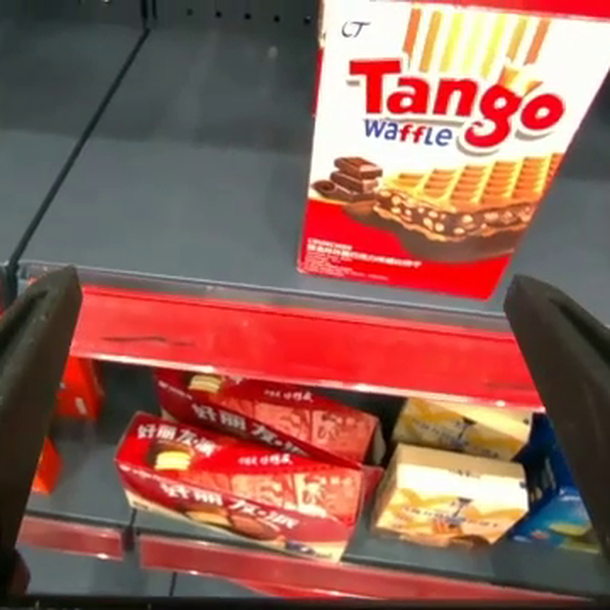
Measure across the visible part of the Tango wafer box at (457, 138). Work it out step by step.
Actual size ≈ 9.9 cm
Edges: (316, 124), (565, 150)
Size in pixels = √((565 - 316)² + (150 - 124)²) = 250 px
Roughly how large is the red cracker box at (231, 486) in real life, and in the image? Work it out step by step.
Actual size ≈ 24.7 cm
Edges: (117, 456), (356, 520)
Size in pixels = √((356 - 117)² + (520 - 456)²) = 247 px
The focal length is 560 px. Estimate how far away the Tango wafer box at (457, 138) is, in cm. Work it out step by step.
Depth = focal length · actual size / size in pixels = 560 · 9.9 / 250 = 22.2 cm
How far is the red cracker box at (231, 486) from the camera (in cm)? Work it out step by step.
Depth = focal length · actual size / size in pixels = 560 · 24.7 / 247 = 56.0 cm
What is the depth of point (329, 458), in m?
0.573
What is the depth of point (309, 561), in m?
0.615
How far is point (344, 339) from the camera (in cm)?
28.6
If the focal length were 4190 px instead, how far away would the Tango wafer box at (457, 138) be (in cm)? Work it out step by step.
Depth = focal length · actual size / size in pixels = 4190 · 9.9 / 250 = 165.9 cm
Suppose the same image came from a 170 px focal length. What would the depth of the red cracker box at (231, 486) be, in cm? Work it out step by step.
Depth = focal length · actual size / size in pixels = 170 · 24.7 / 247 = 17.0 cm
